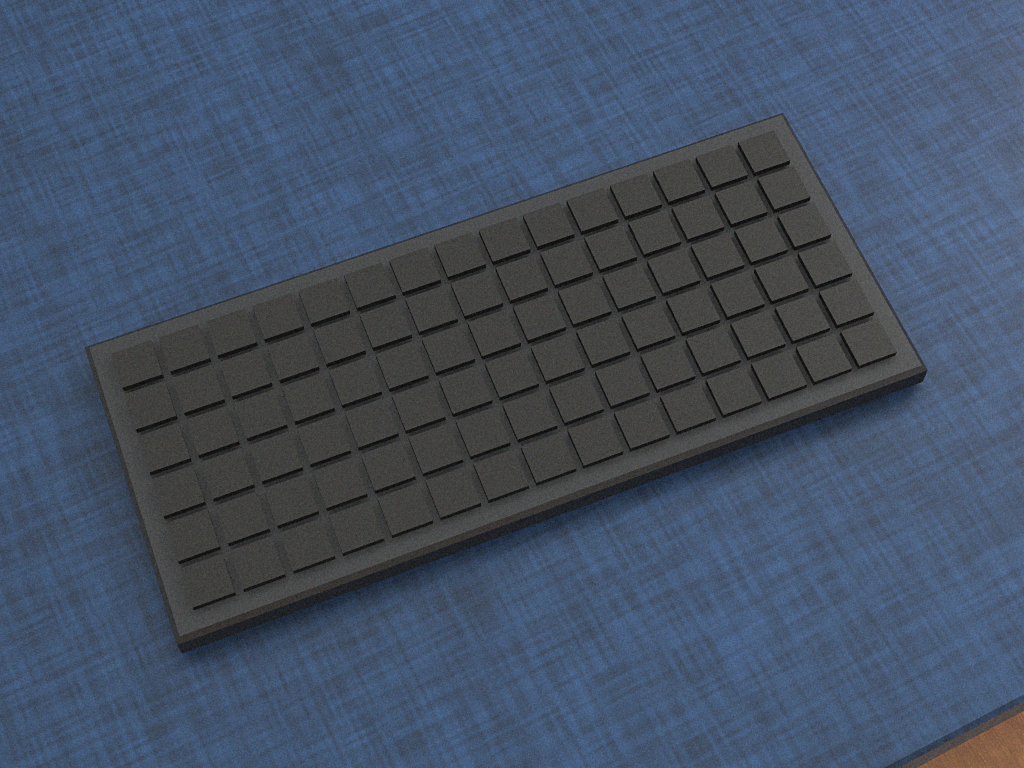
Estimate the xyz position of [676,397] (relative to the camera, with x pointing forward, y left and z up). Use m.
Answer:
(0.646, -0.063, -0.005)

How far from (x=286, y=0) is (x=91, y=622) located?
0.964ft

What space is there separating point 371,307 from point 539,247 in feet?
0.234

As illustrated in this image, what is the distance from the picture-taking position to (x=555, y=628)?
2.046 feet

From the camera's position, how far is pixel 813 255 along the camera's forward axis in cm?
67.3

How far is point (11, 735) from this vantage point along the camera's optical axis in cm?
60.8

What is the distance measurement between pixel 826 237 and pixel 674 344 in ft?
0.260

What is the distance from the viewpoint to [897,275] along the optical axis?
27.10 inches

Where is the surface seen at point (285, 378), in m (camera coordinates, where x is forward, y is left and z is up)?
(0.653, 0.087, 0.002)

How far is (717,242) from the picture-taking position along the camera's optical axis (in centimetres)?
67.7

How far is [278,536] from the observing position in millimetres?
626

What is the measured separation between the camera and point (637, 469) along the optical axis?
2.088 feet

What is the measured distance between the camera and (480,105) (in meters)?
0.729

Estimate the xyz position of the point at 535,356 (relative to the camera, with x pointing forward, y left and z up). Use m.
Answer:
(0.655, -0.009, 0.011)

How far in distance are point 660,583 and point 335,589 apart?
0.120 metres

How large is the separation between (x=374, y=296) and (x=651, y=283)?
0.359 ft

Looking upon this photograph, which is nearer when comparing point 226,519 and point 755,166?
point 226,519

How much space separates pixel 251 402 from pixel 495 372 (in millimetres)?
94

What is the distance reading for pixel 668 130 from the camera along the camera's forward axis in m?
0.722
